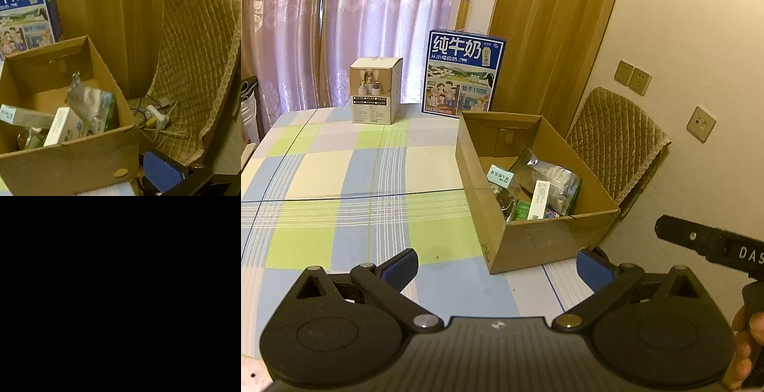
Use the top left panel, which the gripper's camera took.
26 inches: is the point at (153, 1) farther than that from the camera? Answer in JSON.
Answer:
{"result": true}
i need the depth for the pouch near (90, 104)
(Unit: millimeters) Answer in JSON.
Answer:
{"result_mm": 448}
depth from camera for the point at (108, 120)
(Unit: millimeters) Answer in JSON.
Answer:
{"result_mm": 439}
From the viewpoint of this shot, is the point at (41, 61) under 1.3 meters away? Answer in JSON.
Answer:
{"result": true}
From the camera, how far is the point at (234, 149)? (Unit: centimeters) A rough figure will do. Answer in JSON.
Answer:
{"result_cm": 84}
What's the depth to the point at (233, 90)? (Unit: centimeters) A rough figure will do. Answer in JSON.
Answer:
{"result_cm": 75}
